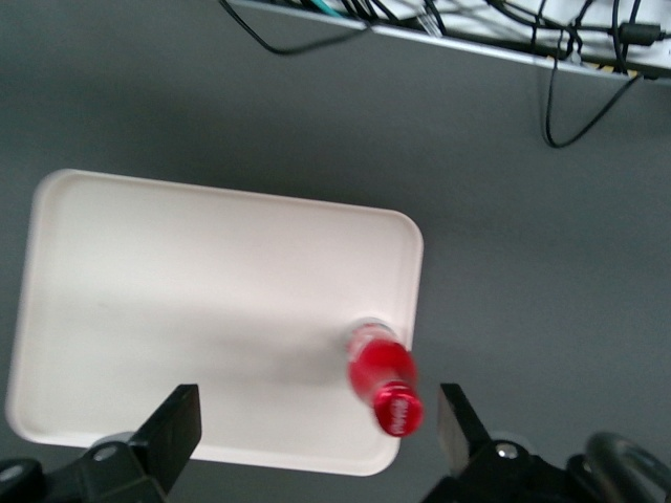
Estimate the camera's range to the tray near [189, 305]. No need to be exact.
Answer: 38 cm
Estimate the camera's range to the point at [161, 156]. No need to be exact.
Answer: 38 cm
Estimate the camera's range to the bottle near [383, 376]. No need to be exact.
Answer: 24 cm
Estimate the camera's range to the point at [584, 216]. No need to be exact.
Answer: 40 cm
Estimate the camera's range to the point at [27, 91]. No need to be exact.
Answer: 37 cm
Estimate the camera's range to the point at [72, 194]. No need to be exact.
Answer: 37 cm
